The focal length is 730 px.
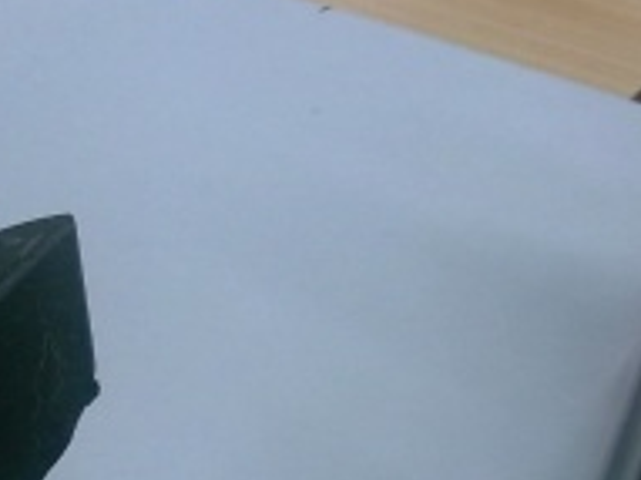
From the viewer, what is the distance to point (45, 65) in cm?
32.0

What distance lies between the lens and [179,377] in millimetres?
234

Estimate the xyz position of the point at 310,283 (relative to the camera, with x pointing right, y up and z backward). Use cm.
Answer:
(-0.3, -1.5, -24.5)

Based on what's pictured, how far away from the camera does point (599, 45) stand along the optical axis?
12.23 inches

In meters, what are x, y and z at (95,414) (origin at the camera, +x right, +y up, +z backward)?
(-0.071, -0.056, -0.232)

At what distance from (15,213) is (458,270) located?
0.167m

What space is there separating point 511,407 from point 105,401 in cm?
12.7

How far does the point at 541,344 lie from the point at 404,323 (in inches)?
1.69

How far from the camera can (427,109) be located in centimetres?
27.7

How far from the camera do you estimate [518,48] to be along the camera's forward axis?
1.035ft

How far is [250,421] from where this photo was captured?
223 mm

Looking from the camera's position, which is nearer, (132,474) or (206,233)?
(132,474)

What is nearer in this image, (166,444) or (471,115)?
(166,444)

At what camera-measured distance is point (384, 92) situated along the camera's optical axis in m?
0.285

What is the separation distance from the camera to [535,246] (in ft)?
0.785

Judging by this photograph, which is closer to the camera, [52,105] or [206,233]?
[206,233]

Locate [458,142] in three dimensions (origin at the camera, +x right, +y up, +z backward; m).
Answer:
(0.051, 0.035, -0.267)

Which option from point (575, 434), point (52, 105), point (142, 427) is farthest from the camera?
point (52, 105)

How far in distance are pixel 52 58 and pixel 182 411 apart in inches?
6.97

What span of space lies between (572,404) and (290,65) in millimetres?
172

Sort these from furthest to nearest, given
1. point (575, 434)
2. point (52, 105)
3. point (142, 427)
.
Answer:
point (52, 105) → point (142, 427) → point (575, 434)

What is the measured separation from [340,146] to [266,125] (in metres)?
0.031

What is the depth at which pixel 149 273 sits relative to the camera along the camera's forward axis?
257 mm
